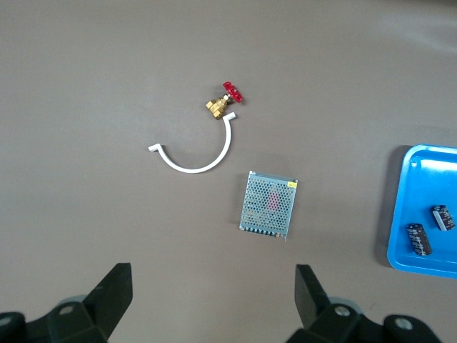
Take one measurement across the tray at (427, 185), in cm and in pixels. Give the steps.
True span: about 26.2 cm
Edge pixels: (422, 145), (422, 273)
Span in the image = 273 - 145 = 128 px
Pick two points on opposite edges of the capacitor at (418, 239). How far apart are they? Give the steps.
True span: about 6.6 cm
Edge pixels: (413, 223), (424, 255)
Span in the image = sqrt((424 - 413)^2 + (255 - 223)^2) = 34 px
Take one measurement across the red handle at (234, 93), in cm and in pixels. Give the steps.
True span: about 4.9 cm
Edge pixels: (224, 83), (242, 100)
Span in the image = sqrt((242 - 224)^2 + (100 - 83)^2) = 25 px
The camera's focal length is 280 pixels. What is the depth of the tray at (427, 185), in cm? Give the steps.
Depth = focal length * true span / span in the image = 280 * 26.2 / 128 = 57.3 cm
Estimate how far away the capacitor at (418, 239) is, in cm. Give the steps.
Depth = focal length * true span / span in the image = 280 * 6.6 / 34 = 54.4 cm
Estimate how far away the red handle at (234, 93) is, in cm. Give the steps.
Depth = focal length * true span / span in the image = 280 * 4.9 / 25 = 54.9 cm
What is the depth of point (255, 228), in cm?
58.7
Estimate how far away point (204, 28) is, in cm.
59.2
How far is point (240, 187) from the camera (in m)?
0.608
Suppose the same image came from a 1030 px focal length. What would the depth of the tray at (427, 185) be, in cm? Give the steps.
Depth = focal length * true span / span in the image = 1030 * 26.2 / 128 = 210.8 cm
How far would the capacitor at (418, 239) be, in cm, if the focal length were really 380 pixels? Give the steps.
Depth = focal length * true span / span in the image = 380 * 6.6 / 34 = 73.8 cm
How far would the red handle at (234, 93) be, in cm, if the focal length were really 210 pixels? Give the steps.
Depth = focal length * true span / span in the image = 210 * 4.9 / 25 = 41.2 cm
